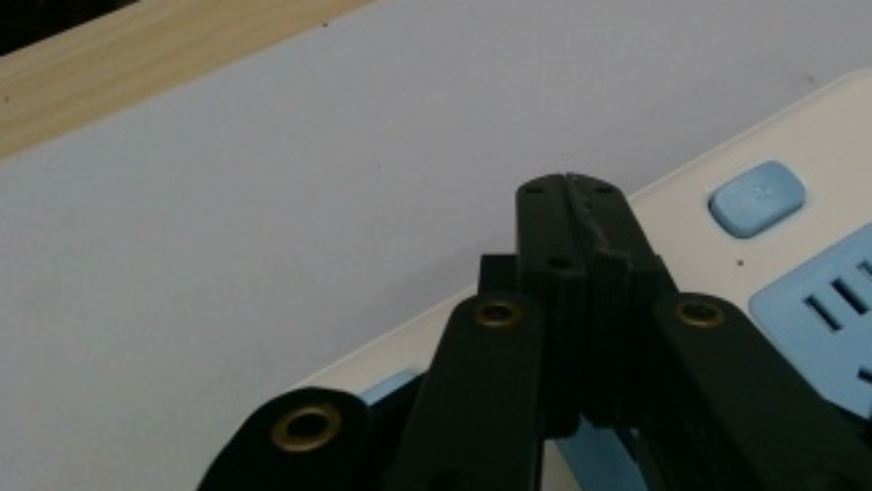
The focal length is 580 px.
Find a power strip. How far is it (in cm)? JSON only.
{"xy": [865, 221], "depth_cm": 11.3}
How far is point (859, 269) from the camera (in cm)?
10.9
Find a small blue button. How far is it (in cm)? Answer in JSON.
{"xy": [757, 199], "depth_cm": 11.7}
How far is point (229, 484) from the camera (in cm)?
5.3
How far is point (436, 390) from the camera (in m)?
0.06
